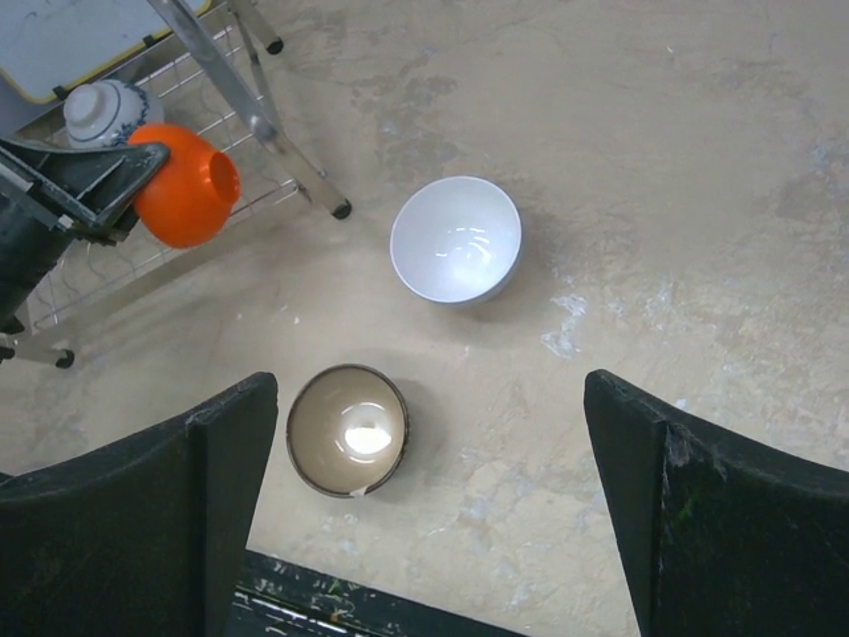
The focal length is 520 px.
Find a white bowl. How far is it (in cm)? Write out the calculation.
Pixel: (455, 242)
Endpoints: (390, 240), (520, 240)
Span in the image = 520 - 390 = 130 px
Physical span ~ 11.4 cm
Distance = focal length * physical span / span in the image = 520 * 11.4 / 130 = 45.6 cm
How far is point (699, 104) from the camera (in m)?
0.492
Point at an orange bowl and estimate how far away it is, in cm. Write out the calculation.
Pixel: (183, 206)
Endpoints: (181, 128), (191, 245)
Span in the image = sqrt((191 - 181)**2 + (245 - 128)**2) = 117 px
Physical span ~ 10.0 cm
Distance = focal length * physical span / span in the image = 520 * 10.0 / 117 = 44.4 cm
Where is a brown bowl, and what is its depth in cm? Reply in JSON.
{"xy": [349, 421], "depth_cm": 49.9}
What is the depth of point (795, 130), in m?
0.463
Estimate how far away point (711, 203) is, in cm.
46.6
